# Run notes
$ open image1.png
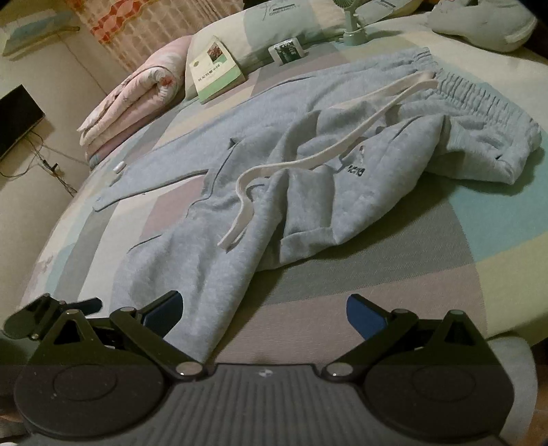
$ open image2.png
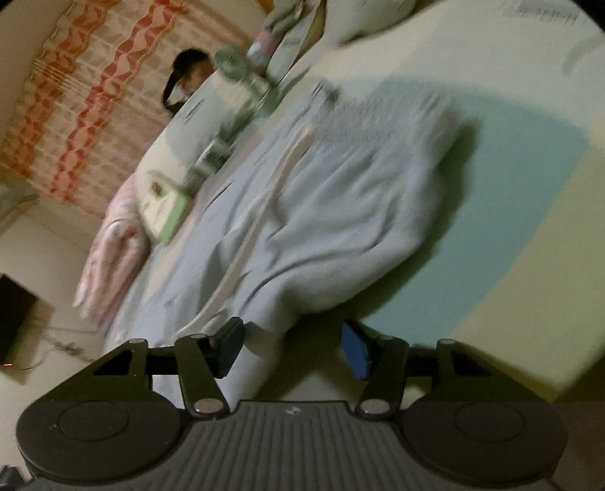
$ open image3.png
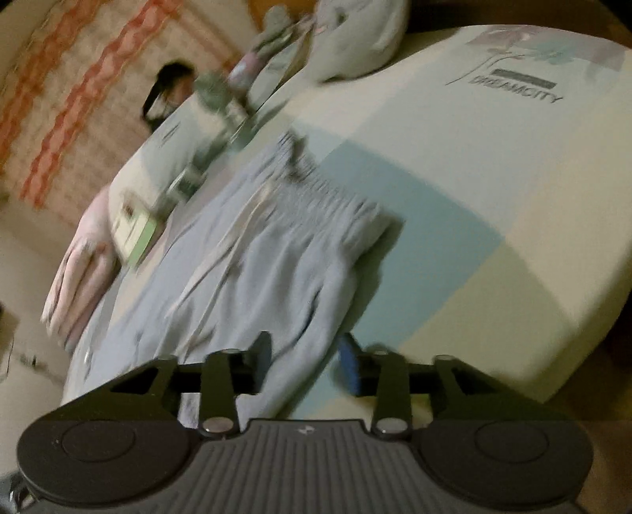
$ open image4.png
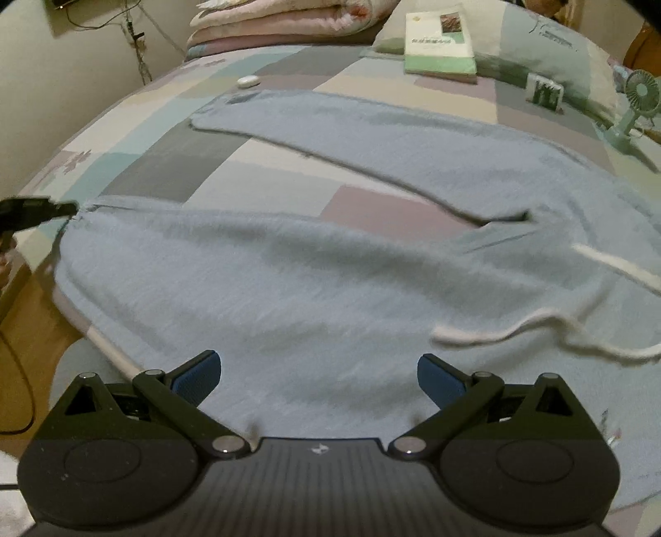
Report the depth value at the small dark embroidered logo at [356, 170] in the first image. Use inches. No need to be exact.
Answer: 8 inches
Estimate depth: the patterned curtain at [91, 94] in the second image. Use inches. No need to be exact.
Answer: 67 inches
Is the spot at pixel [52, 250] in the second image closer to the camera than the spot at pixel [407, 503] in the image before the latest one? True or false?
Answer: false
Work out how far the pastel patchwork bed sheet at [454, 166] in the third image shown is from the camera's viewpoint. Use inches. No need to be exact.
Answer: 8 inches
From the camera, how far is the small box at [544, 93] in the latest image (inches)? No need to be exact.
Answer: 16 inches
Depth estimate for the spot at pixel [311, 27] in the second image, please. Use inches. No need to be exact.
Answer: 27 inches
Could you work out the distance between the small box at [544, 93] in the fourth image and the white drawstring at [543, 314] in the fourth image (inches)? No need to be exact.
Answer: 22 inches
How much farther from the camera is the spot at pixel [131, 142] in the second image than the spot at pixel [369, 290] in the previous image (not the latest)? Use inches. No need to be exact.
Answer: 75 inches
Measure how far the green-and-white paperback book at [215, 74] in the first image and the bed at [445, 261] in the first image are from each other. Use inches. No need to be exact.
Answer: 33 inches
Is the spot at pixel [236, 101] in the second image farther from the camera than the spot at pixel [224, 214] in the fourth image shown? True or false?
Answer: true
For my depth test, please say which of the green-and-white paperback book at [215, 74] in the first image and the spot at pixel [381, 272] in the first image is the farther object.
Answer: the green-and-white paperback book at [215, 74] in the first image
